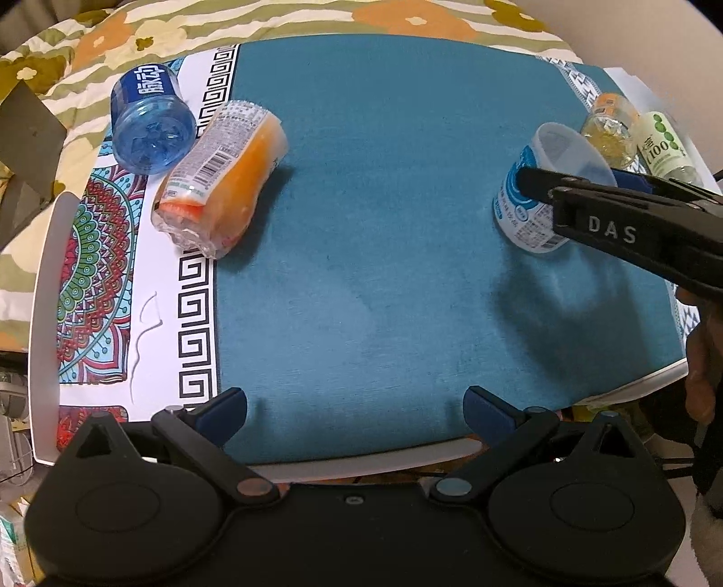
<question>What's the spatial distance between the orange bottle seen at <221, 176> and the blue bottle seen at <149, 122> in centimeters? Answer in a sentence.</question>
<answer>The orange bottle seen at <221, 176> and the blue bottle seen at <149, 122> sit about 9.1cm from each other.</answer>
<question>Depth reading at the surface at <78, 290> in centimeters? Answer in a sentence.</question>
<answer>Measured from the camera, the surface at <78, 290> is 17.9cm away.</answer>
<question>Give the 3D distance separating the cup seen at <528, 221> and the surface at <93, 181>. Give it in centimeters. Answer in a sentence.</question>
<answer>The straight-line distance between the cup seen at <528, 221> and the surface at <93, 181> is 33.2cm.</answer>
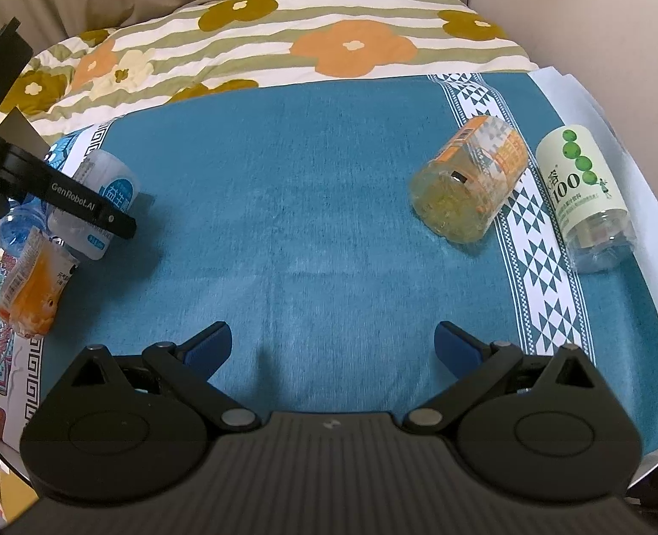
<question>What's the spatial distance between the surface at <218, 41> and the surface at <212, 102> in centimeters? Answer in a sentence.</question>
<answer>The surface at <218, 41> and the surface at <212, 102> sit about 58.7cm from each other.</answer>
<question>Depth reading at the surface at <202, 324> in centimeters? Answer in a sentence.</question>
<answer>Measured from the camera, the surface at <202, 324> is 20.0cm away.</answer>
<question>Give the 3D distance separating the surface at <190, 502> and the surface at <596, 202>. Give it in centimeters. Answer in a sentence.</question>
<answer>The straight-line distance between the surface at <190, 502> and the surface at <596, 202> is 25.0cm.</answer>
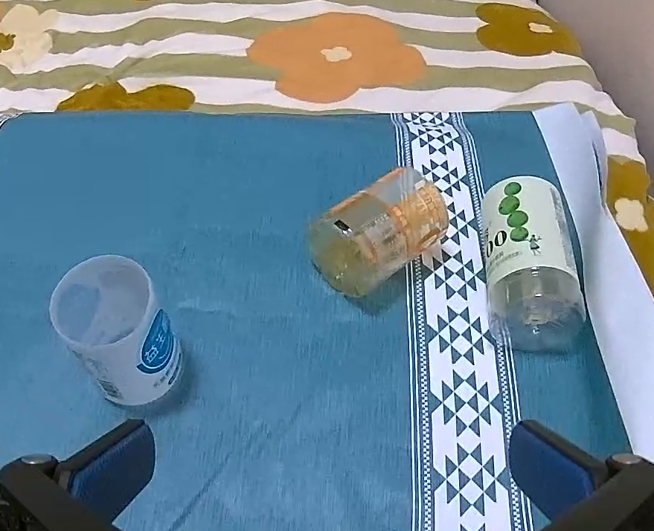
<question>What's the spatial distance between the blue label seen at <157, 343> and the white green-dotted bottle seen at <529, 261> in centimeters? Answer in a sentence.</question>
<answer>The blue label seen at <157, 343> and the white green-dotted bottle seen at <529, 261> sit about 22.1cm from each other.</answer>
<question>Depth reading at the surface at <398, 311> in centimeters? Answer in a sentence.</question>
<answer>Measured from the camera, the surface at <398, 311> is 36.7cm away.</answer>
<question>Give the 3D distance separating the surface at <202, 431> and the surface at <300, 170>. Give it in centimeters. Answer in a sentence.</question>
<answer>The straight-line distance between the surface at <202, 431> and the surface at <300, 170> is 22.8cm.</answer>
